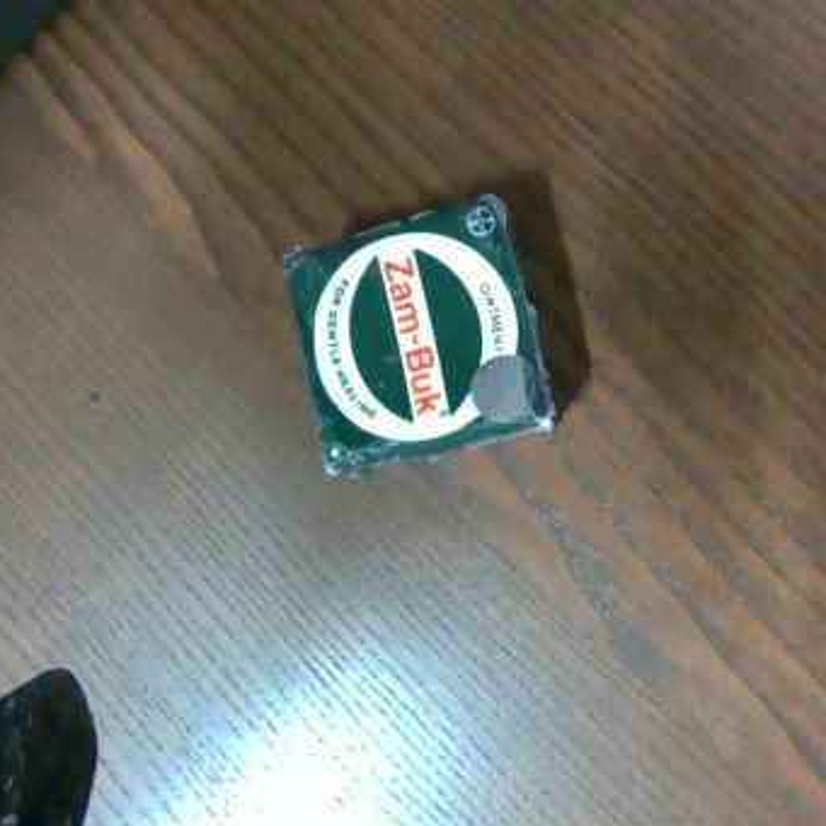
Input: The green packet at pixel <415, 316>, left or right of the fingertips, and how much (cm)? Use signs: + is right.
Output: -1.5
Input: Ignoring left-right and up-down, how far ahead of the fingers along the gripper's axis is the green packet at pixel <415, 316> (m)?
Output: 0.133
